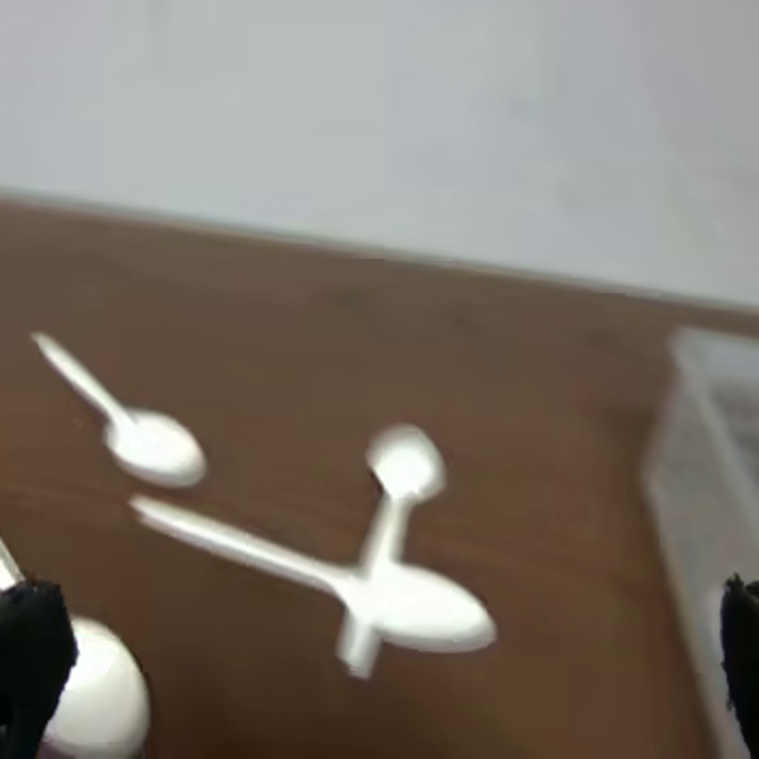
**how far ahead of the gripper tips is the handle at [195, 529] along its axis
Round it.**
~7 inches.

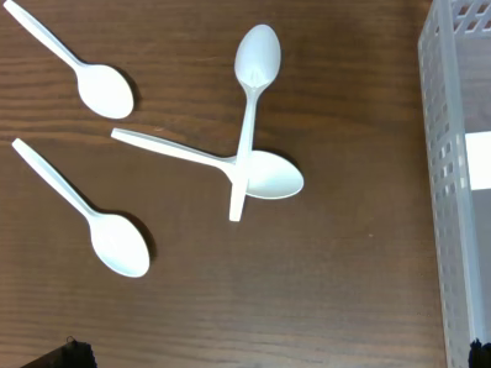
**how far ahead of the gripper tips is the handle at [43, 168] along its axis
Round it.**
~10 inches.

